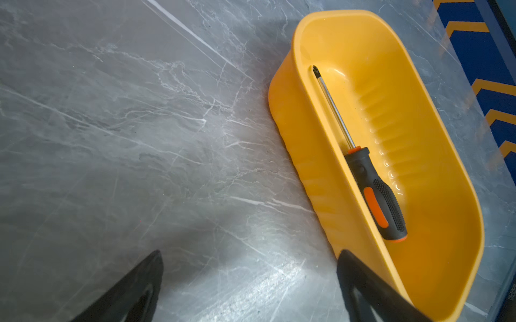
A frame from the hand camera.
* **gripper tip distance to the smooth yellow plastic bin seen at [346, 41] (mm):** 227
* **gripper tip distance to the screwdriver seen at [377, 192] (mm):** 161
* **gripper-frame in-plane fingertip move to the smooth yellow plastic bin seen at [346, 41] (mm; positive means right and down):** [107, -106]
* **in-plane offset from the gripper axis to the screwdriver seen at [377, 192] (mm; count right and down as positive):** [131, 26]
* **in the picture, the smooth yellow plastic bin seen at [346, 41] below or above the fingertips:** above
